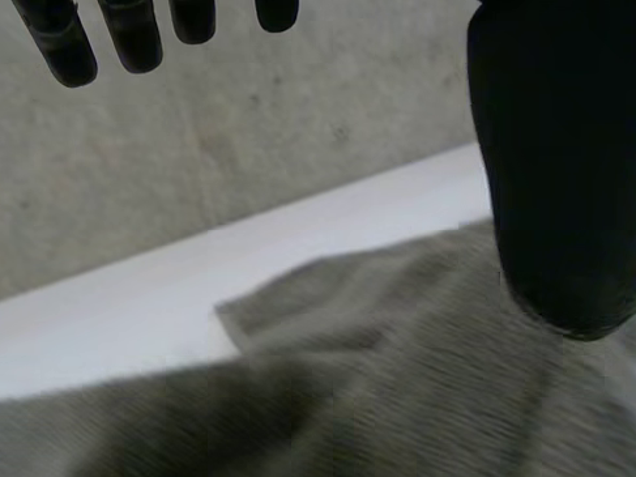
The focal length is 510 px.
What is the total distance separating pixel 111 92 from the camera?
595 mm

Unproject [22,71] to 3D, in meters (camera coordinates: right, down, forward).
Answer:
(-0.334, -0.189, 0.552)

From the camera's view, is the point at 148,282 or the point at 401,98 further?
the point at 401,98

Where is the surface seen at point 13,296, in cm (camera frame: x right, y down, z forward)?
(-36.1, 6.8, 59.2)

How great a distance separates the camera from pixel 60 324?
0.463 m

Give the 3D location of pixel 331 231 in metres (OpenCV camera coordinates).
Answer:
(0.013, -0.008, 0.550)

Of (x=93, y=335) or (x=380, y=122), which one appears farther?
(x=380, y=122)

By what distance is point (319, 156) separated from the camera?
0.726 meters

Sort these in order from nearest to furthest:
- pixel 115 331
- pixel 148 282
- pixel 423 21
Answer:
pixel 115 331 < pixel 148 282 < pixel 423 21

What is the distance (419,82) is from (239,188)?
1.054 ft

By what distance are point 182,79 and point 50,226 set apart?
24.1cm

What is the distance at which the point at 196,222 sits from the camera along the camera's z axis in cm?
67.0

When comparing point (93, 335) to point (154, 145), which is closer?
point (93, 335)

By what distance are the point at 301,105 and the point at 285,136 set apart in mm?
49

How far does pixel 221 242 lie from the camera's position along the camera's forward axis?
614mm

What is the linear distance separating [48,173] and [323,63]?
15.07 inches

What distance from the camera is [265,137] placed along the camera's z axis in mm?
688

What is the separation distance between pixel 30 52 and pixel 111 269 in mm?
265

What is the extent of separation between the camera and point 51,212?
1.946ft

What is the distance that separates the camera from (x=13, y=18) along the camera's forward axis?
1.763ft

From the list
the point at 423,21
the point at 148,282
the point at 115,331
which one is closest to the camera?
the point at 115,331

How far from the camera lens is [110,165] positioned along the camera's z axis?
611 mm

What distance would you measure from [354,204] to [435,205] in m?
0.112
